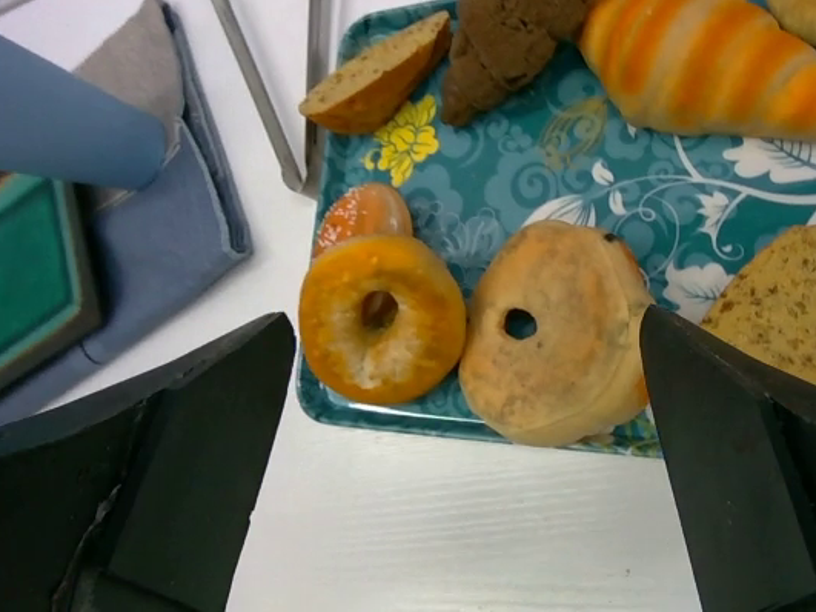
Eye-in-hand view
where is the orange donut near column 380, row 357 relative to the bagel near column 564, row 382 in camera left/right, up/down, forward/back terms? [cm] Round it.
Left by 9 centimeters / up by 0 centimeters / forward by 5 centimeters
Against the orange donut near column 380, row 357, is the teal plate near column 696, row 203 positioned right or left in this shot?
Right
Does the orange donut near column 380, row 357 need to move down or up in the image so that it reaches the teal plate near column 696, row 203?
Up
